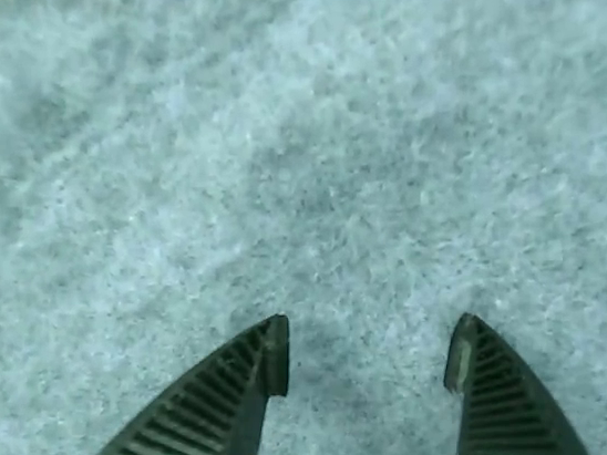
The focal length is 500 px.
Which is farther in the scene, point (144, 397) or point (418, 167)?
point (144, 397)

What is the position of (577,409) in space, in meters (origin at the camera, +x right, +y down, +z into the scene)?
(0.070, 0.046, 0.124)

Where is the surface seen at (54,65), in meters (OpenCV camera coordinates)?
(-0.059, -0.038, 0.122)

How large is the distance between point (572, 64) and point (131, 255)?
0.368ft

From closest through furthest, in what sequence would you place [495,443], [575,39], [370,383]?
[495,443] < [575,39] < [370,383]

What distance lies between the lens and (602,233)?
0.370 ft

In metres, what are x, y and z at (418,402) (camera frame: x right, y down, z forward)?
(0.030, 0.046, 0.128)

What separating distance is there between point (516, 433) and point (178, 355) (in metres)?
0.08

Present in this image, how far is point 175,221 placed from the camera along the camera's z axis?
0.12 meters

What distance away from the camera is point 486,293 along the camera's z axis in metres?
0.12

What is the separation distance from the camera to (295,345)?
12.9 centimetres

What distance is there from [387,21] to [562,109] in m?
0.04

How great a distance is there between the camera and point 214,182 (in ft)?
0.40

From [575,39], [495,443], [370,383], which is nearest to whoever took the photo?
[495,443]

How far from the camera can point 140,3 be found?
0.12 m

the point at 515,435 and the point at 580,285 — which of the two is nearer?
the point at 515,435

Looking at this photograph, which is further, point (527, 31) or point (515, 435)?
point (527, 31)

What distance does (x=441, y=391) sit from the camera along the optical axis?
12.7 cm

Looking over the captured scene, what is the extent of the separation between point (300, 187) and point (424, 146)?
0.03m

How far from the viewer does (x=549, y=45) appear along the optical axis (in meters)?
0.11

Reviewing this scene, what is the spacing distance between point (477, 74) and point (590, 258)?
0.05 meters

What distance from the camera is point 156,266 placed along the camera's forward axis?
12.8 cm

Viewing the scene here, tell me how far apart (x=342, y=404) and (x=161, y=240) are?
0.06m
